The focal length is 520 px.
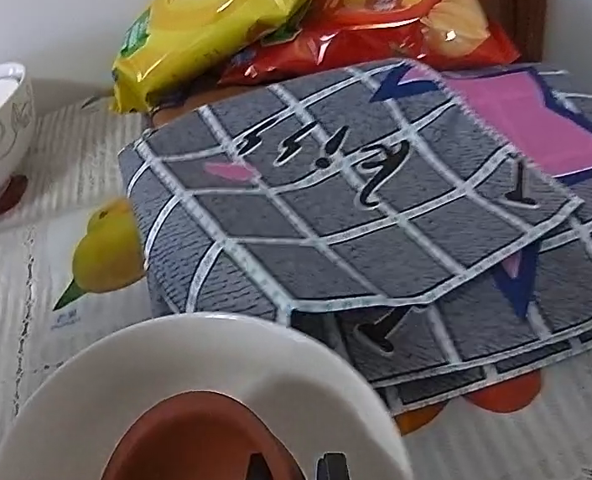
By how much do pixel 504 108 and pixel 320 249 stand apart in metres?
0.13

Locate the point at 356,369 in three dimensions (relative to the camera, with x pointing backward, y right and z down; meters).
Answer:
(-0.174, 0.021, 0.044)

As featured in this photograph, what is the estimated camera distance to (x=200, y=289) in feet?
0.57

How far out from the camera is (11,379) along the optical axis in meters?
0.22

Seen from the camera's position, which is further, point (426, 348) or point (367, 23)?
point (367, 23)

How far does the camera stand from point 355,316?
0.19 metres

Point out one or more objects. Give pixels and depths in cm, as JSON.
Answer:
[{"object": "white bowl", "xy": [85, 430], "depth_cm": 14.4}]

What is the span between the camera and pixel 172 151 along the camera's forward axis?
0.821 ft

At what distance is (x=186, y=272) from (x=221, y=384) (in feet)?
0.16

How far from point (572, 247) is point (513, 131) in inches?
2.72

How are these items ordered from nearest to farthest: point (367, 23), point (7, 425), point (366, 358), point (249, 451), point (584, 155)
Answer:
point (249, 451) → point (366, 358) → point (7, 425) → point (584, 155) → point (367, 23)

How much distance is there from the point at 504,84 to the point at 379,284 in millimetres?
160

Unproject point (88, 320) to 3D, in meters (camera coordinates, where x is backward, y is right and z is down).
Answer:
(-0.238, -0.102, 0.037)

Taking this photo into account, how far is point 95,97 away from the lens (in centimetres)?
43.4

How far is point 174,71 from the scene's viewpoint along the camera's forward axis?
33.7 cm

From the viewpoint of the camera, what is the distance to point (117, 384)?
0.492 ft

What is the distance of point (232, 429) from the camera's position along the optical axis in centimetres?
11.8

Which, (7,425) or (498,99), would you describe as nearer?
(7,425)
